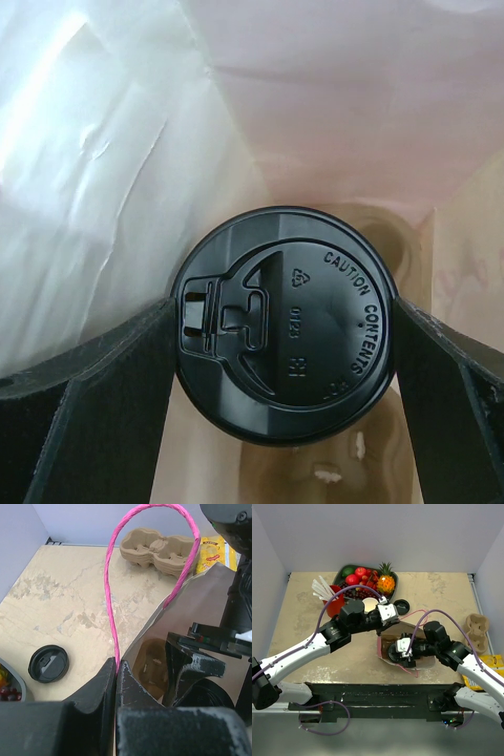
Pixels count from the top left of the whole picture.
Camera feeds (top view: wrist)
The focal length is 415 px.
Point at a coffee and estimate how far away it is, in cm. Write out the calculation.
Pixel: (287, 325)
Opposite edges: (285, 207), (285, 444)
Apparent size = 444 - 207 = 237 px
Physical size ≈ 8.2 cm
Depth = focal length · physical size / apparent size = 415 · 8.2 / 237 = 14.4 cm
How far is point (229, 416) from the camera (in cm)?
13.7
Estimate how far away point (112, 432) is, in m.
0.089
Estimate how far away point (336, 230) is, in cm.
15.0
